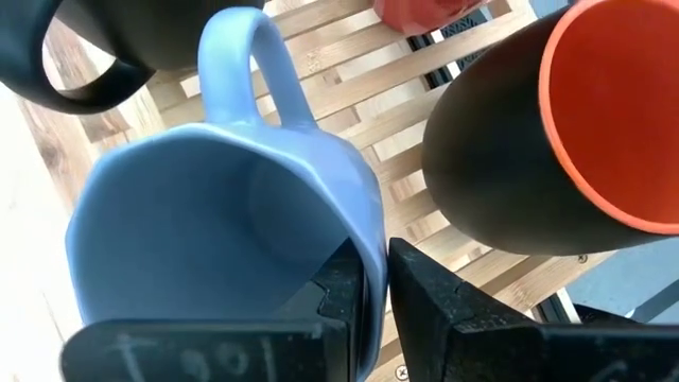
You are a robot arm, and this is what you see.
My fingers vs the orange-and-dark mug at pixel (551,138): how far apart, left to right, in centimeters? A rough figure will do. 6 cm to the right.
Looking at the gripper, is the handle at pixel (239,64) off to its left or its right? Left.
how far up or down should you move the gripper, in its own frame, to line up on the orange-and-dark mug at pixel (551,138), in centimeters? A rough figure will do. 3 cm up.
